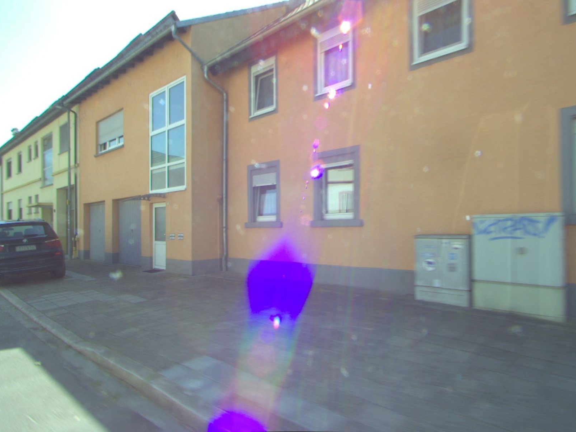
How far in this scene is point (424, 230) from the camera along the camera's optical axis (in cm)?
649

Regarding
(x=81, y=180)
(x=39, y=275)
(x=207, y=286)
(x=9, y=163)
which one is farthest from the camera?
(x=9, y=163)

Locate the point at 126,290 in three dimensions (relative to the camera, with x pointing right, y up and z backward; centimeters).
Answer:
(-358, -160, -786)

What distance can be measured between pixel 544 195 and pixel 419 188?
6.30 feet

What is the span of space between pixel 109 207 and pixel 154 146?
3678mm

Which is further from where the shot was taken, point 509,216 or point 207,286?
point 207,286

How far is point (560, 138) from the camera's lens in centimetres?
517

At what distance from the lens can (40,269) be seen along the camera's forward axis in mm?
9049

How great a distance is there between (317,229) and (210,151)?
414 cm

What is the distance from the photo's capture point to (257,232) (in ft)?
31.3

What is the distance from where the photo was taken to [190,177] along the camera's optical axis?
9814 millimetres

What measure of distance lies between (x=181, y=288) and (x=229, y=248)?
256 cm

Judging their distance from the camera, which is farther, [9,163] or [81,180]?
[9,163]

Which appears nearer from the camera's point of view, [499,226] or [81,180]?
[499,226]

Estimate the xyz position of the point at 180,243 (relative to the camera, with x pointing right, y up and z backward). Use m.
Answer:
(-3.04, -0.75, -10.09)

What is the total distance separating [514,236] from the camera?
202 inches

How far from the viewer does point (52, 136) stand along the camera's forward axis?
1961 cm

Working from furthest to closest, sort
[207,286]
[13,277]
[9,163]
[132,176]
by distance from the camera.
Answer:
1. [9,163]
2. [132,176]
3. [13,277]
4. [207,286]

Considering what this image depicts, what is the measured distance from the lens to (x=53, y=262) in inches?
368

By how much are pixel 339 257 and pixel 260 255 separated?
2.57 meters

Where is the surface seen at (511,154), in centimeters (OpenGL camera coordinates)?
(356, 93, -558)

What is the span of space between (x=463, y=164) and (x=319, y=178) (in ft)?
10.4

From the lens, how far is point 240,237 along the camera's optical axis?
32.9ft
